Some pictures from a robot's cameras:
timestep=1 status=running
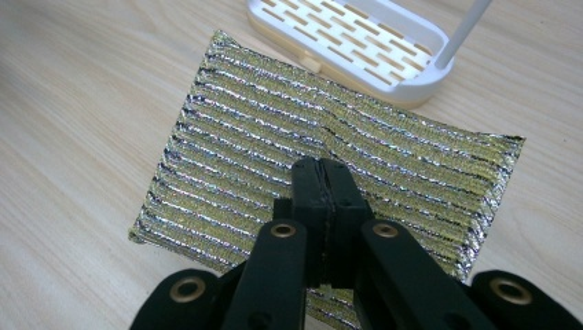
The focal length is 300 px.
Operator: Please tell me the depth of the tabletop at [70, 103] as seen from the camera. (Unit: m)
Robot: 0.214
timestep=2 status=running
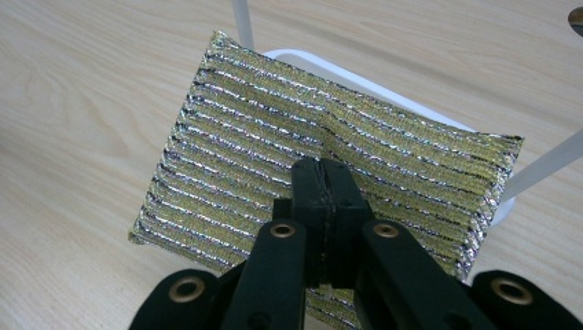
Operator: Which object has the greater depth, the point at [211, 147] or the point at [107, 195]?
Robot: point at [107, 195]
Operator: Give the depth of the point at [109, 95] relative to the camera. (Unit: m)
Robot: 0.220
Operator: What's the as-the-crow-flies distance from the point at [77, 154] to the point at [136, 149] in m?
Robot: 0.040
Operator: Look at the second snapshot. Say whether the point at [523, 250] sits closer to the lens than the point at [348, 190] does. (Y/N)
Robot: N
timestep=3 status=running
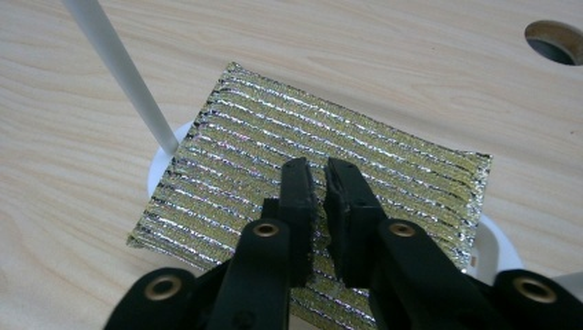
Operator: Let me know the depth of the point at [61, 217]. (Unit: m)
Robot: 0.152
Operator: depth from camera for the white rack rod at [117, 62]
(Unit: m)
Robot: 0.089
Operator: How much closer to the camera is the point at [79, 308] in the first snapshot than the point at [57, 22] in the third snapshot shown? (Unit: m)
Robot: 0.065
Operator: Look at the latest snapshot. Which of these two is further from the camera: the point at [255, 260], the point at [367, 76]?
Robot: point at [367, 76]
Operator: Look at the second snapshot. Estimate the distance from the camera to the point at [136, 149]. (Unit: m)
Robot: 0.196
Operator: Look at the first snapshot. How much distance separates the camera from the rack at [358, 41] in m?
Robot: 0.220
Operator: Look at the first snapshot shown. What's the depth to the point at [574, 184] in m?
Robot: 0.187
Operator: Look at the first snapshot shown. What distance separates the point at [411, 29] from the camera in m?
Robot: 0.217
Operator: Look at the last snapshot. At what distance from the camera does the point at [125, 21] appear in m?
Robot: 0.227
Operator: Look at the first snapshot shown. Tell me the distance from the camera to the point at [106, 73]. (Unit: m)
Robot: 0.224
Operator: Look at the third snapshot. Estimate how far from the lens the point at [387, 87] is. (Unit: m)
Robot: 0.199
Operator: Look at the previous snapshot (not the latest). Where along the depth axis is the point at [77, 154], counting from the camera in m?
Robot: 0.196
